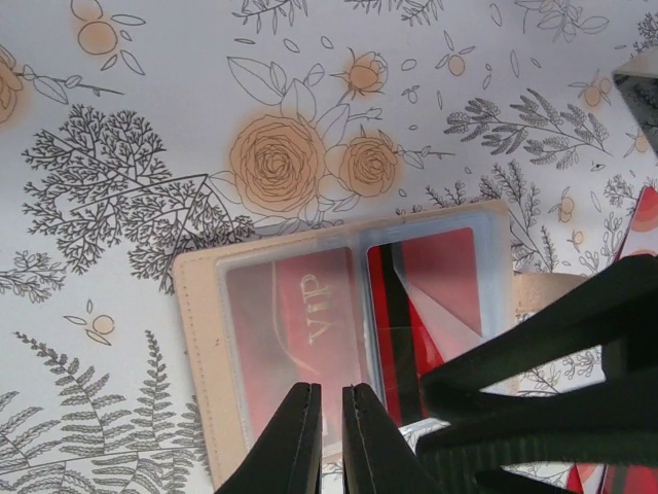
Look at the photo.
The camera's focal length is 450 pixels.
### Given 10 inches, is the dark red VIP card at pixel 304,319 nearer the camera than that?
yes

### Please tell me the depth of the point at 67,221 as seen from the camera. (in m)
0.156 metres or so.

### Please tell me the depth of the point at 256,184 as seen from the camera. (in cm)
17.9 centimetres or so.

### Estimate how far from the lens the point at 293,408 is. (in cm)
About 7.8 centimetres from the camera.

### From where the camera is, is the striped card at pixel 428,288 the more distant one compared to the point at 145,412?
yes

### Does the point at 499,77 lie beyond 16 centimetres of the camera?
yes

